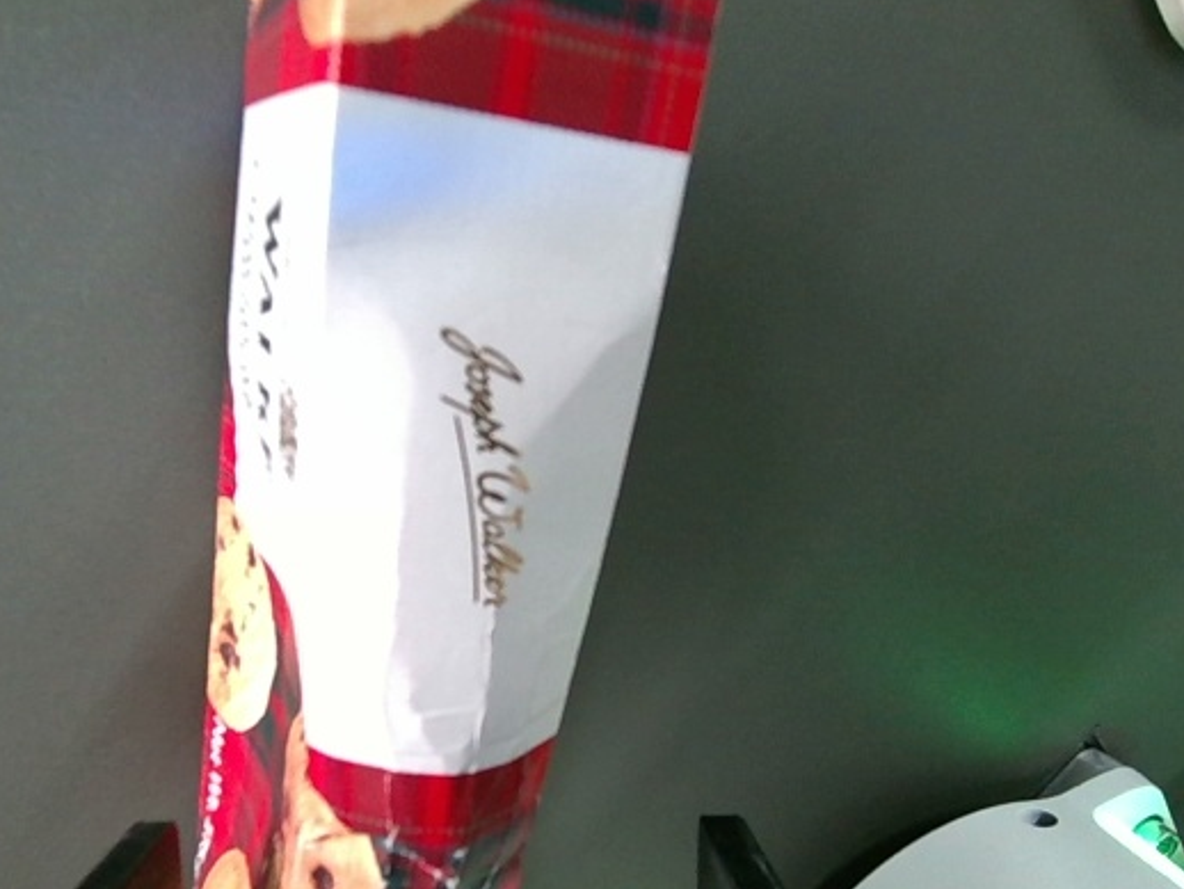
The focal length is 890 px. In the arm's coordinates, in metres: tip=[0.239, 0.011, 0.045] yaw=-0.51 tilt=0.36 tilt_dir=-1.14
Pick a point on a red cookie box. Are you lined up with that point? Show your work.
Red cookie box: at (426, 503)
Going straight down, the gripper lands at: (432, 821)
Error right in the image ≈ -0.008 m
Error up in the image ≈ 0.077 m
Image right, in the arm's axes = (cos(yaw), sin(yaw)) = (cos(-0.51), sin(-0.51)) = (0.873, -0.488)
Image up, in the arm's axes = (-sin(yaw), cos(yaw)) = (0.488, 0.873)
Move = error right · image right + error up · image up = -0.008 · (0.873, -0.488) + 0.077 · (0.488, 0.873) = (0.031, 0.071) m
Goal = tip + move = (0.239, 0.011) + (0.031, 0.071) = (0.270, 0.082) m
Length of the move = √(0.031² + 0.071²) = 0.077 m
Lined up (within 0.02 m)? 0.077 ≥ 0.02, so no
